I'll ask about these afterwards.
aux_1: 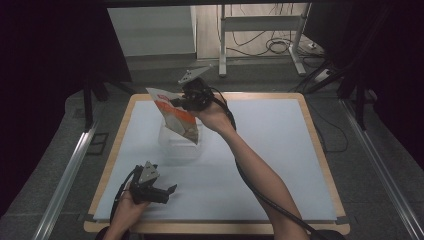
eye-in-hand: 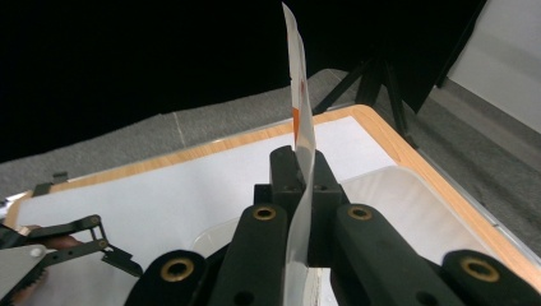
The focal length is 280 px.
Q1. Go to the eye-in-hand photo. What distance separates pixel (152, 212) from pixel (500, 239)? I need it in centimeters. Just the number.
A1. 44.8

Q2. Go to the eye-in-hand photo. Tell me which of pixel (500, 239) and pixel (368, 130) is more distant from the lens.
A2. pixel (368, 130)

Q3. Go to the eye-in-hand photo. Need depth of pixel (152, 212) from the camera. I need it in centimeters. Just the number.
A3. 35.7

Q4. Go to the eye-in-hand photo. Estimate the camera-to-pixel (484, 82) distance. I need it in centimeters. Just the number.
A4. 146.8

